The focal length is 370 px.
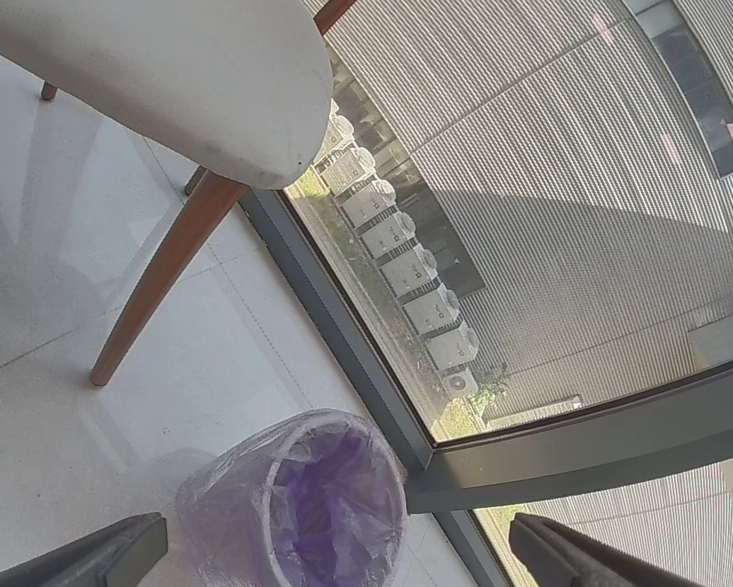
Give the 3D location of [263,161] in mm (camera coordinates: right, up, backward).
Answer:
(-52, 70, -185)

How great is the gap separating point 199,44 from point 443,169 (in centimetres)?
57.6

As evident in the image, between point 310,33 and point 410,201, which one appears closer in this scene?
point 310,33

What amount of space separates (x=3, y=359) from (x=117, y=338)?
0.194 meters

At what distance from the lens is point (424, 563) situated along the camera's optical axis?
2.408ft

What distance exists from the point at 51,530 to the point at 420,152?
82.4 cm

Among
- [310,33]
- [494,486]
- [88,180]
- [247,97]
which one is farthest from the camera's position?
[494,486]

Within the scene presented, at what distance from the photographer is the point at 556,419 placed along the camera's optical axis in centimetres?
69.4

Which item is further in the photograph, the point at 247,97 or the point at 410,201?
the point at 410,201

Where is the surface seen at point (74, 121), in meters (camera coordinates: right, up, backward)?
(-0.509, 0.330, -0.514)

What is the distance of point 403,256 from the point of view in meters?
0.778

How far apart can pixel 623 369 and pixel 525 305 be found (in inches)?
9.29

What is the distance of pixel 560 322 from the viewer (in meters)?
0.679

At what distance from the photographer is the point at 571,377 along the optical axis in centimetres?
69.4

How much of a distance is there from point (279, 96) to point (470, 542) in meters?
1.051

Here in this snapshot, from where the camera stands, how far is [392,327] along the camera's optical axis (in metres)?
0.834

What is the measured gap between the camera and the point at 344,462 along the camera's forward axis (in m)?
0.429

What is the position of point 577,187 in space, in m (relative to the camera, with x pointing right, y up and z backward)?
(0.365, 0.189, -0.594)

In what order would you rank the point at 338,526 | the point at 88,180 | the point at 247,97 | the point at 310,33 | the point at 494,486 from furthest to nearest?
1. the point at 494,486
2. the point at 88,180
3. the point at 338,526
4. the point at 310,33
5. the point at 247,97

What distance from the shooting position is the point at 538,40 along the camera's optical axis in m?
0.540

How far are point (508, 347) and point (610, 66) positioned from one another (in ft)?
1.792

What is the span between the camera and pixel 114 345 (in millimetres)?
322

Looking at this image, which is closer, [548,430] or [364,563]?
[364,563]
